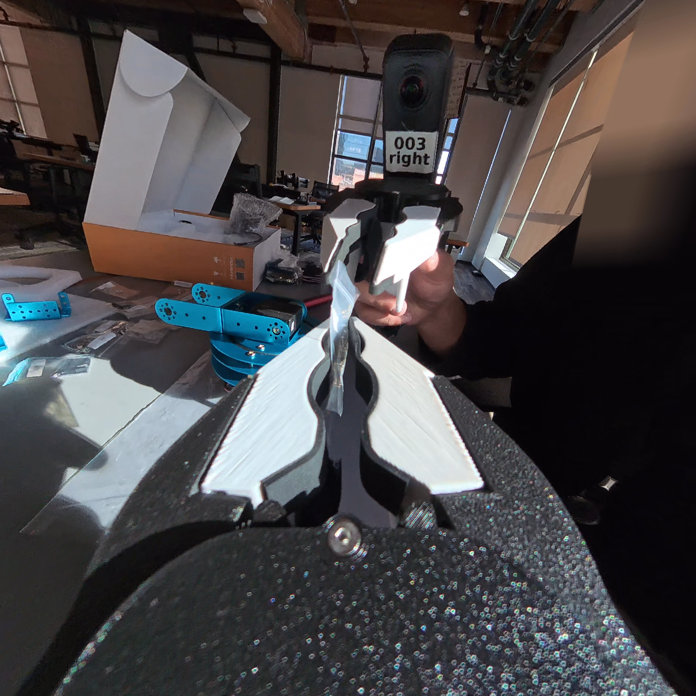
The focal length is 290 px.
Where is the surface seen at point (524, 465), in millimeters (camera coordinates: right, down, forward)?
(41, 27, 68)

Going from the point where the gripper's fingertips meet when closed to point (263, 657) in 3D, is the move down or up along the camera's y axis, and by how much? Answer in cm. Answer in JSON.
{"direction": "down", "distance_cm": 5.6}

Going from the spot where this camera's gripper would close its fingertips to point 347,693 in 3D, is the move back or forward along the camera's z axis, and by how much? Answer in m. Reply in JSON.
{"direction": "back", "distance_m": 0.116}

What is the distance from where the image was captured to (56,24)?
488.9 cm

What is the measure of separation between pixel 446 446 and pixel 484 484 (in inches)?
0.45

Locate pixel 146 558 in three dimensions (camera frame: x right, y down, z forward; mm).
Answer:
(-36, 37, 52)

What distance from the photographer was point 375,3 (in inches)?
157.79

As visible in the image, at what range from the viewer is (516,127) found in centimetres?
480.5

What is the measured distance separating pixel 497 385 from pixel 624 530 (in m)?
0.312

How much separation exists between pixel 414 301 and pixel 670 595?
339 mm

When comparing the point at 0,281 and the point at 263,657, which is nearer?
the point at 263,657

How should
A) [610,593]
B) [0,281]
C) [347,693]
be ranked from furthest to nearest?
[0,281] > [610,593] > [347,693]

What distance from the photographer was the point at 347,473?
9.91 inches

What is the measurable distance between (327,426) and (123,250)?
1.671 feet

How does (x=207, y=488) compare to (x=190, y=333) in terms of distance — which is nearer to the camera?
(x=207, y=488)

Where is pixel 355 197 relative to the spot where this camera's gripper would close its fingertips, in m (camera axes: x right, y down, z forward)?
(0.006, -0.097, 0.064)

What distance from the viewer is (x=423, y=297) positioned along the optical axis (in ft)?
0.946

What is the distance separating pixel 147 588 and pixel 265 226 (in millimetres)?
800

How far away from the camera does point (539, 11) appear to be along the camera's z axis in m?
3.274

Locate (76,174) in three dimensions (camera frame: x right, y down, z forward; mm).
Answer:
(-2962, -1887, 3183)

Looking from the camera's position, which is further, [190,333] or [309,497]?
[190,333]

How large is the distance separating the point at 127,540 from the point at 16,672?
17.0 cm

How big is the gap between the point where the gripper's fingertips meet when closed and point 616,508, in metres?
0.337

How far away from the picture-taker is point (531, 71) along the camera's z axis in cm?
434.0

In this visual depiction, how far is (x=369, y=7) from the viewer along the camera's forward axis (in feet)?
13.218

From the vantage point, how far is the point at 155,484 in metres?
0.064

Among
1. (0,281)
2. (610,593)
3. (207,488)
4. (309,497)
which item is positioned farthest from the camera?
(0,281)
